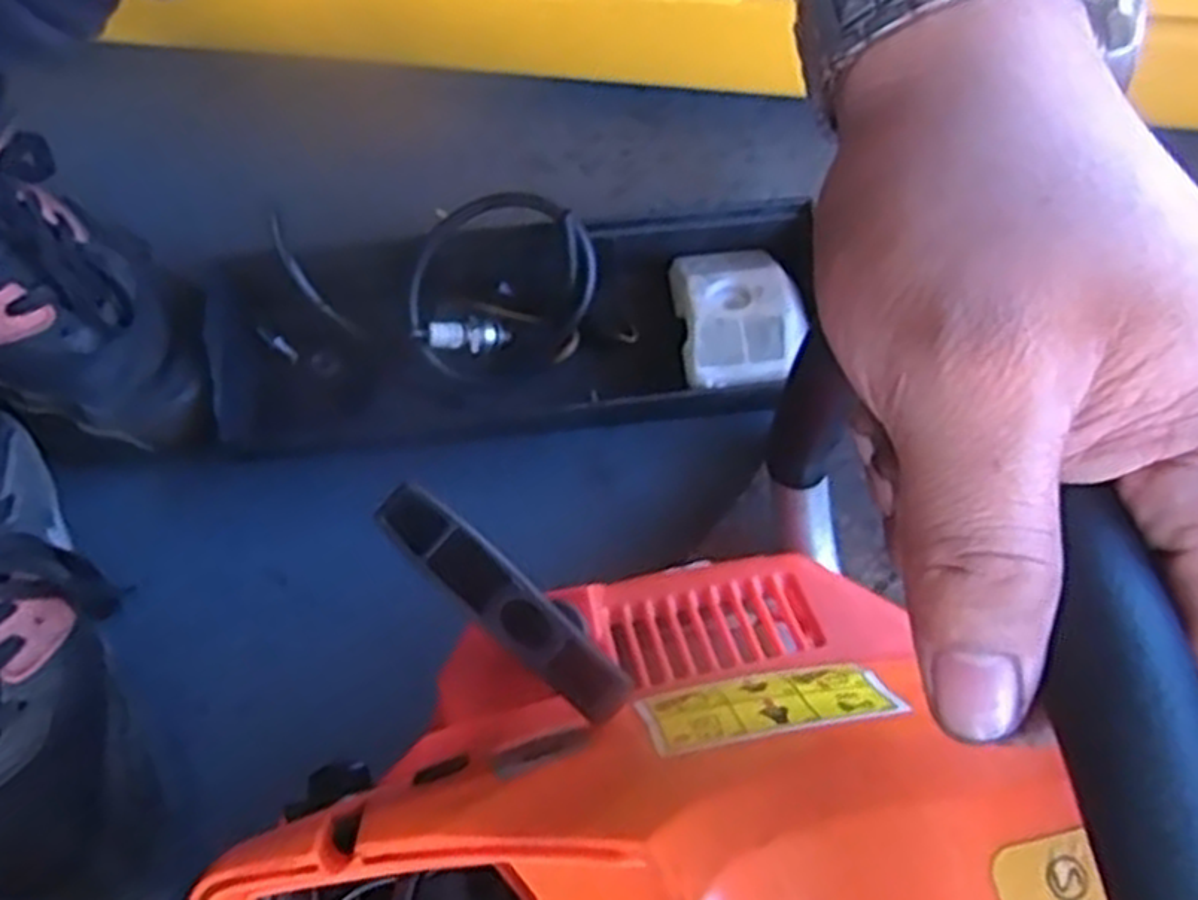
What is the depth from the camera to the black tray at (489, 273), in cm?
50.1
